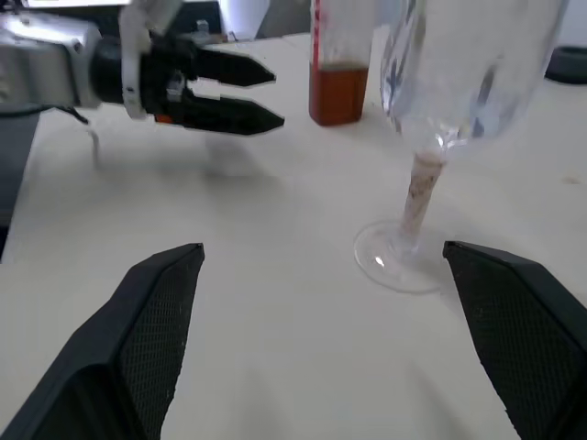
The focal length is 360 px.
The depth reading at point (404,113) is sixteen centimetres.
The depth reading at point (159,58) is twenty-seven centimetres.
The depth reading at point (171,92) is twenty-seven centimetres.
